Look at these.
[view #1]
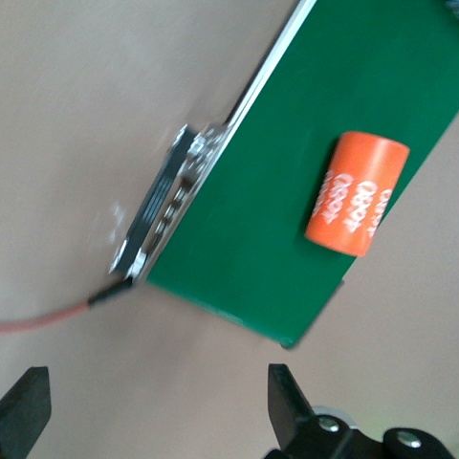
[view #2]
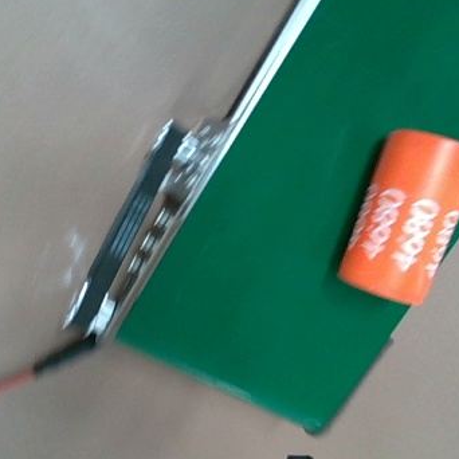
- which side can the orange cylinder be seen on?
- right
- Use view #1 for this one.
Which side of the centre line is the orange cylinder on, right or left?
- right
